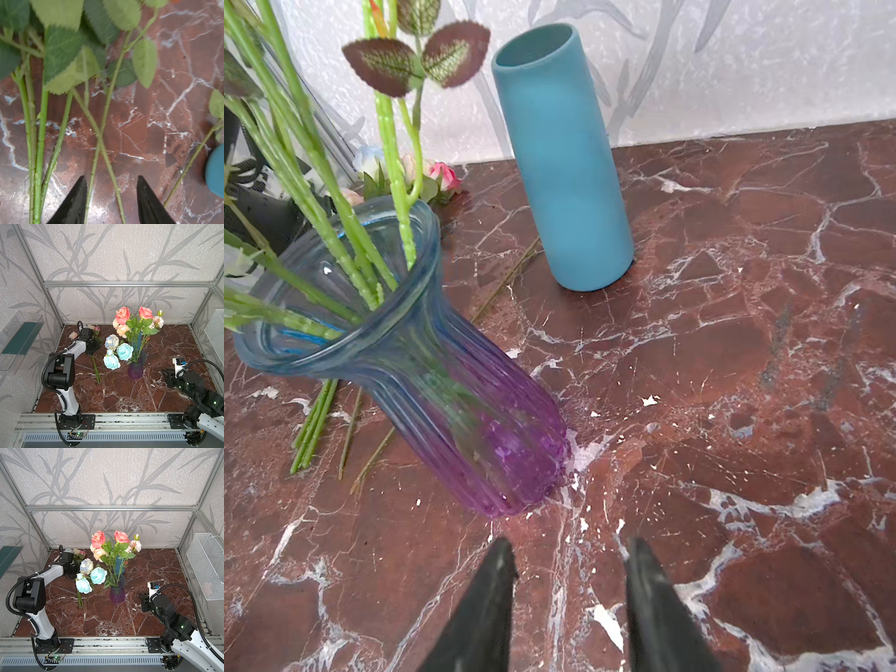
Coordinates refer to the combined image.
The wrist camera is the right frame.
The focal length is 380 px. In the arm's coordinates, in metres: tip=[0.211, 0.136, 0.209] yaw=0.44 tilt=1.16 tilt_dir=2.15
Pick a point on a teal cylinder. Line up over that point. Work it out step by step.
Teal cylinder: at (564, 163)
Going straight down, the gripper lands at: (652, 621)
Gap right in the picture ≈ -0.013 m
Gap up in the picture ≈ 0.287 m
Picture right, in the arm's axes = (cos(yaw), sin(yaw)) = (cos(0.44), sin(0.44)) = (0.905, 0.426)
Picture up, in the arm's axes = (-sin(yaw), cos(yaw)) = (-0.426, 0.905)
Move = gap right · picture right + gap up · picture up = -0.013 · (0.905, 0.426) + 0.287 · (-0.426, 0.905) = (-0.134, 0.254) m
Target = tip + move = (0.211, 0.136) + (-0.134, 0.254) = (0.077, 0.390) m
Length of the move = √((-0.134)² + 0.254²) = 0.287 m
Lined up before the move (within 0.02 m)? 0.287 ≥ 0.02, so no
